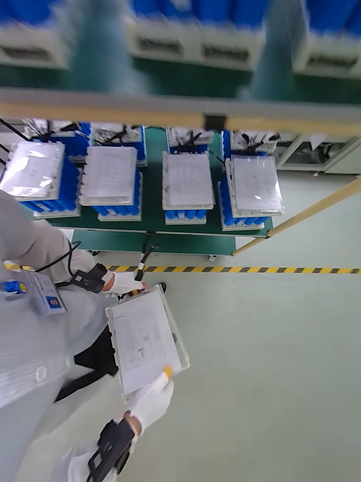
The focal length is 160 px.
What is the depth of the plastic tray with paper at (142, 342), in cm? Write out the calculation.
Endpoints: (121, 299), (153, 381)
Actual span: about 25.1 cm
Span in the image = sqrt((153 - 121)^2 + (381 - 299)^2) = 88 px
Depth = focal length * actual span / span in the image = 160 * 25.1 / 88 = 45.6 cm
